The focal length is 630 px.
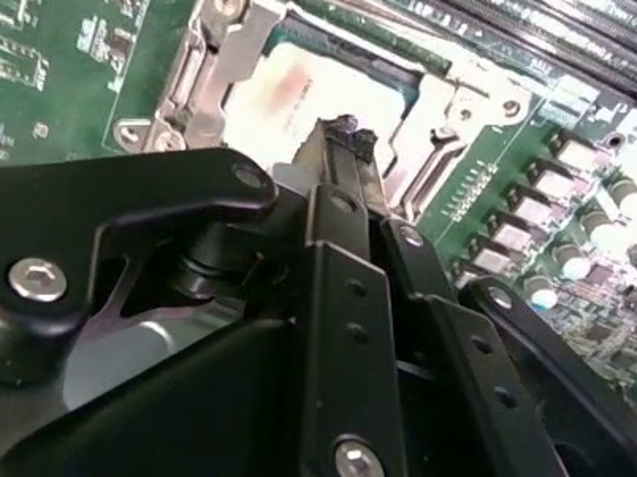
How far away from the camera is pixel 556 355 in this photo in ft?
0.37

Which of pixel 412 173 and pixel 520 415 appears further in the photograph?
pixel 412 173

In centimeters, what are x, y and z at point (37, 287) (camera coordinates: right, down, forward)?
(-3.2, 0.6, 7.0)

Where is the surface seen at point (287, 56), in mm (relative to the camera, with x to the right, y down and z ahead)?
(-8, -47, 159)

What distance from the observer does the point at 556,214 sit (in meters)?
0.19

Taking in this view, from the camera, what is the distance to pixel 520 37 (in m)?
0.16

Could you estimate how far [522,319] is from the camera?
119mm

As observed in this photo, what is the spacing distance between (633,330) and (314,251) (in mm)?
165

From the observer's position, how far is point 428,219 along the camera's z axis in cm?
19.7

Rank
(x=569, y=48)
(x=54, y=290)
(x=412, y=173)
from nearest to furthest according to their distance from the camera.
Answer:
(x=54, y=290) < (x=569, y=48) < (x=412, y=173)

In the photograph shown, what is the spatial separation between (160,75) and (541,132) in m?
0.11

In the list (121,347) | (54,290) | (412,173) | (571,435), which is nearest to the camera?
(54,290)

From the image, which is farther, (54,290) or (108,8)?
(108,8)

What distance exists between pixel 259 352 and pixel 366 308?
0.056 ft

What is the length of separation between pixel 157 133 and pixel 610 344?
0.17 meters

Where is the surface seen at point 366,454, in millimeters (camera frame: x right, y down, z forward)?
(5, 22, 67)

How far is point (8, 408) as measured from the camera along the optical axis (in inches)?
2.70

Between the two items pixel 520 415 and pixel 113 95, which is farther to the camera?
pixel 113 95

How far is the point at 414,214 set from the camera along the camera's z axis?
0.19 m

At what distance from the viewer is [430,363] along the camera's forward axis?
0.10m

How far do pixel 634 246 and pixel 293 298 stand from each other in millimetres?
146

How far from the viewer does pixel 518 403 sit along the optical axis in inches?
3.44
